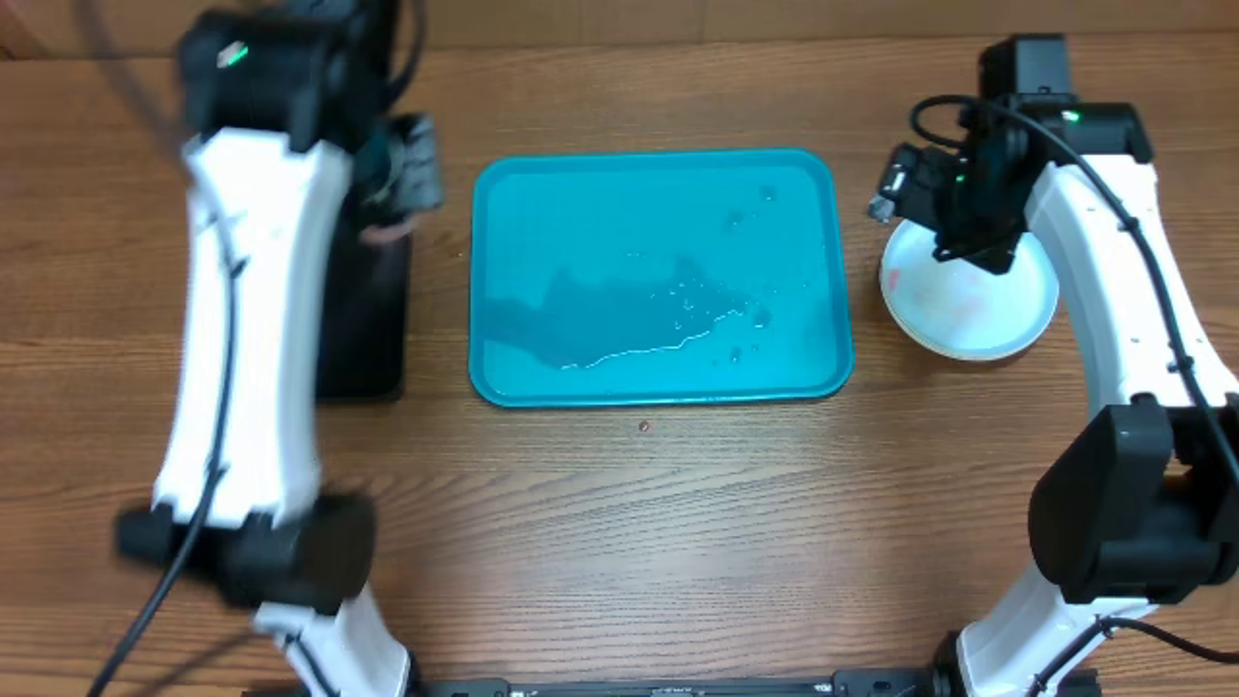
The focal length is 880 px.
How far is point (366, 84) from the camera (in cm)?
45.9
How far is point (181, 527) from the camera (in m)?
0.460
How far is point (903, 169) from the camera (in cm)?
75.9
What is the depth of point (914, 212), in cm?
73.6
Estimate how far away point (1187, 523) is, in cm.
47.6
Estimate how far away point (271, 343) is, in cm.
42.0
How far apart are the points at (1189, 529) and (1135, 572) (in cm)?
3.6
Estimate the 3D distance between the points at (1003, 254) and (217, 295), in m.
0.609
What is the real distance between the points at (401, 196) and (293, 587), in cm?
26.5
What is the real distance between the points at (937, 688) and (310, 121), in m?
0.613
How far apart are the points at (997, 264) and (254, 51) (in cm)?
61.2
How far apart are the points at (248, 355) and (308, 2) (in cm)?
20.2
